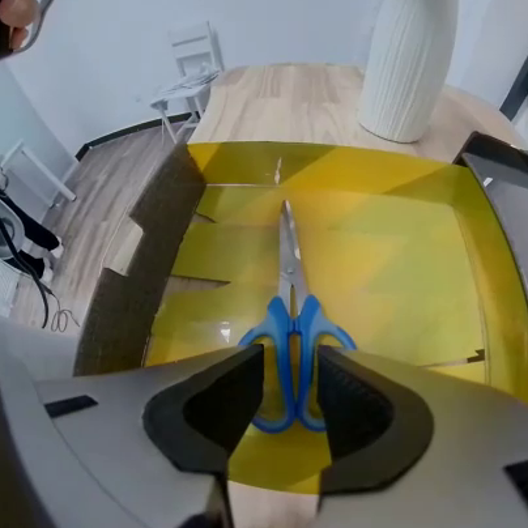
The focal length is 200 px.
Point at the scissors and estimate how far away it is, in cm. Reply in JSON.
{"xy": [280, 326], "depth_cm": 12.1}
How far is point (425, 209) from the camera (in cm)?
15.6
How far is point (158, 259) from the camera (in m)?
0.129
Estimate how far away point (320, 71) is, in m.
0.352
